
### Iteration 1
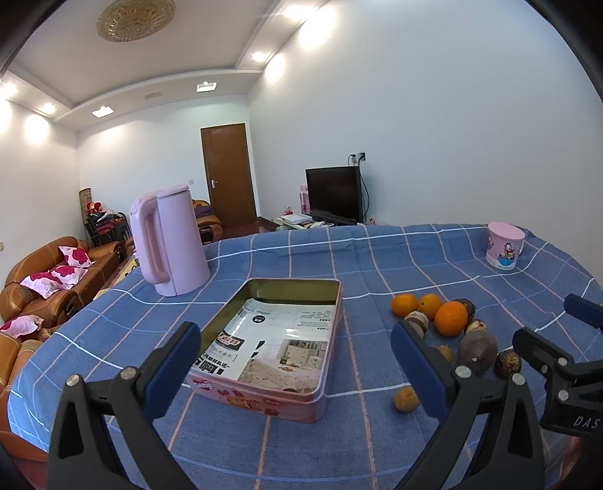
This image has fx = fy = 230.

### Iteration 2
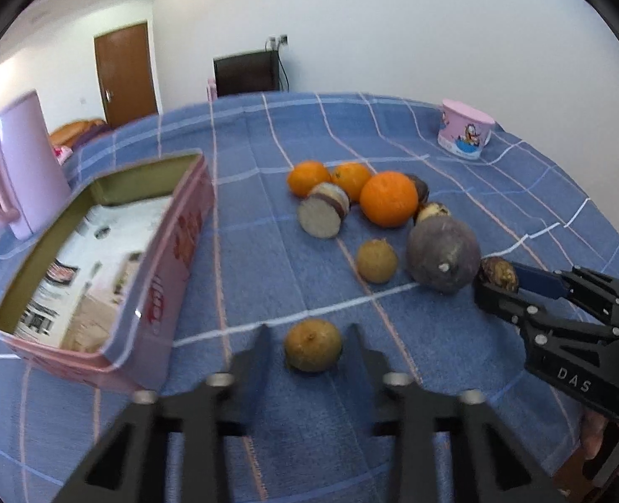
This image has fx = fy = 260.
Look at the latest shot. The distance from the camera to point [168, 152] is 32.4cm.
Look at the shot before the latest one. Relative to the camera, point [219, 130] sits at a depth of 378.5cm.

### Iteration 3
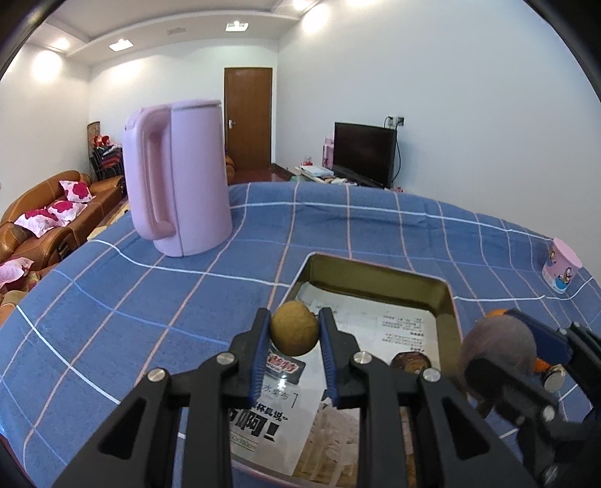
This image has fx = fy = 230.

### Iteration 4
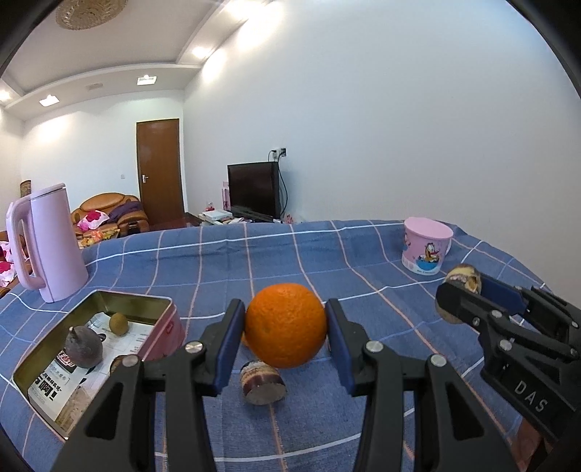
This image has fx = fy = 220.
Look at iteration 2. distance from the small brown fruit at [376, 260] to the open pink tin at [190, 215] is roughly 13.1cm
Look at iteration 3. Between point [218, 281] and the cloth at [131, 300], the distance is 11.2cm.
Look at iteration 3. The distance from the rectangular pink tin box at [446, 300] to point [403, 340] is 5.7cm.
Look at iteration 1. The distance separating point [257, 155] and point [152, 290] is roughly 404.1cm.
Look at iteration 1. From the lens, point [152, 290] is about 44.5cm away.
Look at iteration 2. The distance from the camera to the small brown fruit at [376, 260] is 14.8cm.
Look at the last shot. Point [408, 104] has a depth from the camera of 82.7cm.
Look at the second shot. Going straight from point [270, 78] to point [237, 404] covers 171.6cm.
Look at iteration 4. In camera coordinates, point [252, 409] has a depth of 14.8cm.
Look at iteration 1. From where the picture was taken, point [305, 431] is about 16.3cm away.
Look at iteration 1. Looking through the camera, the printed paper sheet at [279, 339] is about 28.9cm away.
